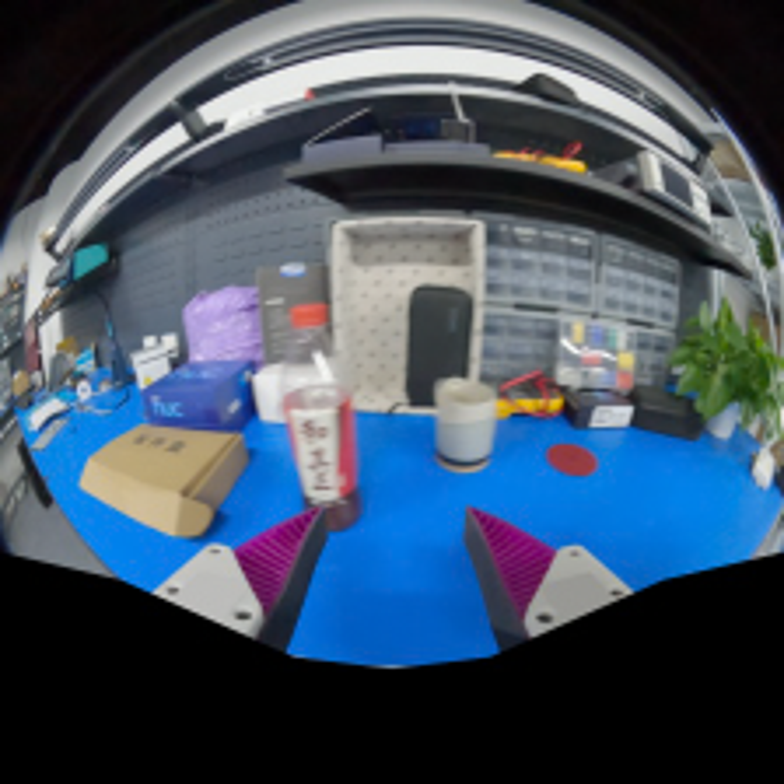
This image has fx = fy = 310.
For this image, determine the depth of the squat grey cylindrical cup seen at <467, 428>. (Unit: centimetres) 43.7 centimetres
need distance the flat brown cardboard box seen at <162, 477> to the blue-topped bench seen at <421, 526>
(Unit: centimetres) 36.1 centimetres
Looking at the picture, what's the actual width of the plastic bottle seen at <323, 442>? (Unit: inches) 2.5 inches
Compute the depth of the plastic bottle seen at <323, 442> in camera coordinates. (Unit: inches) 12.0 inches
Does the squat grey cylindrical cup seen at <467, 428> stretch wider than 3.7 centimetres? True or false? true
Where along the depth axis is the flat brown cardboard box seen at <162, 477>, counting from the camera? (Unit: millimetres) 317 millimetres
